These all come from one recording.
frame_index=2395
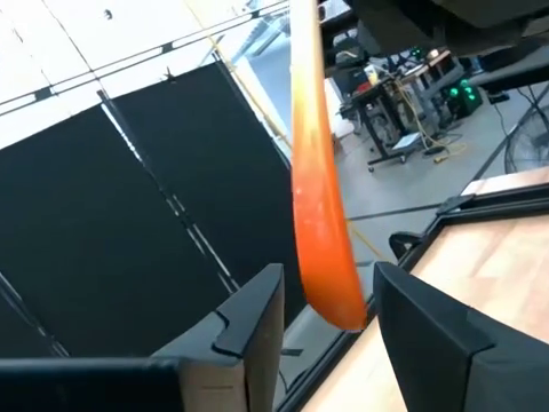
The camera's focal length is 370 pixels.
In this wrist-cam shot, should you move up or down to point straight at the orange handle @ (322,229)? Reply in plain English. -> The gripper, to aim squarely at the orange handle @ (322,229), must move in the image up.
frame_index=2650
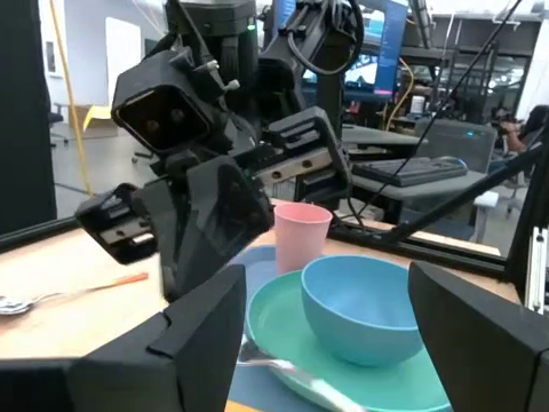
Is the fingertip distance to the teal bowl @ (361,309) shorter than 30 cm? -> Nope
